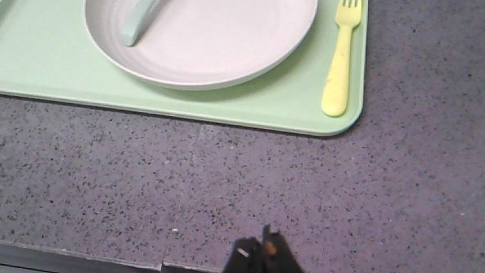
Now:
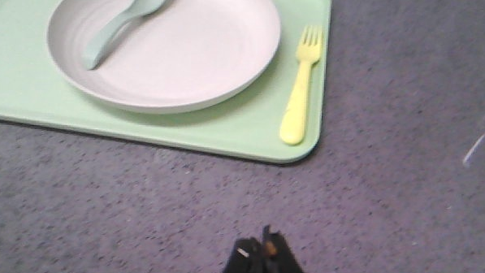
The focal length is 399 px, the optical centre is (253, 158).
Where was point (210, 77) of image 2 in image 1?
[248, 48]
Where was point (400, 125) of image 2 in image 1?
[448, 90]
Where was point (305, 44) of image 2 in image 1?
[345, 6]
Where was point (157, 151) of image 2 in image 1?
[201, 127]
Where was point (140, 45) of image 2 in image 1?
[178, 17]
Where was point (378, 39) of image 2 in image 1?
out of view
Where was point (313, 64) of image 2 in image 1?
[353, 28]
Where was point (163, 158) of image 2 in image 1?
[208, 133]
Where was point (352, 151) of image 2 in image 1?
[397, 120]
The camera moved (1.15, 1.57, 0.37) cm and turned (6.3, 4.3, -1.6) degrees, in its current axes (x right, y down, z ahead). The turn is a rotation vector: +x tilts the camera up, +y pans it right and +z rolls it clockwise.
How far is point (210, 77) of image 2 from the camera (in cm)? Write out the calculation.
Match in image 1: (248, 48)
Lens distortion: small
Corrected for the turn = (248, 48) rotated by (-6.3, -4.3, 1.6) degrees = (221, 93)
Disparity in y = 93 − 77 = 16 px
Pixels from centre = 93 − 158 = -65 px
Depth = (focal length × move down − pixels from centre × move ahead) / disparity = (399 × 1.57 − (-65) × 0.37) / 16 = (626.43 − (-24.05)) / 16 = 650.48 / 16 = 40.7 cm
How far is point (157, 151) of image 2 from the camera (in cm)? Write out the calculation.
Match in image 1: (201, 127)
Lens distortion: small
Corrected for the turn = (201, 127) rotated by (-6.3, -4.3, 1.6) degrees = (171, 169)
Disparity in y = 169 − 151 = 18 px
Pixels from centre = 169 − 158 = 11 px
Depth = (focal length × move down − pixels from centre × move ahead) / disparity = (399 × 1.57 − 11 × 0.37) / 18 = (626.43 − 4.07) / 18 = 622.36 / 18 = 34.6 cm
